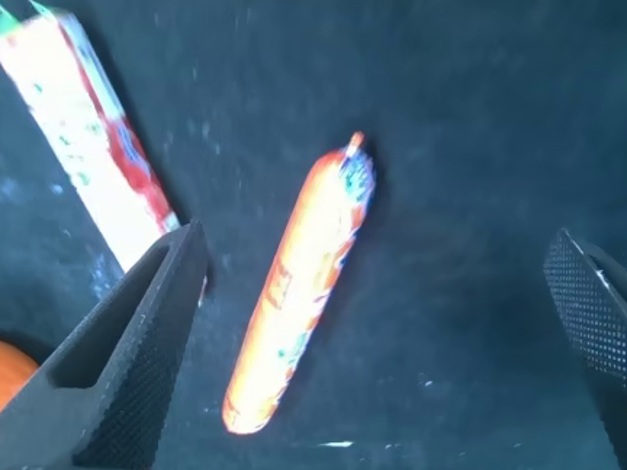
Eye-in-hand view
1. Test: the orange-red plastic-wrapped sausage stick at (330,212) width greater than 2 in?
Nope.
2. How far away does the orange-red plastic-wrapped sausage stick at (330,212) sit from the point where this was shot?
The orange-red plastic-wrapped sausage stick at (330,212) appears at a camera distance of 18.8 cm.
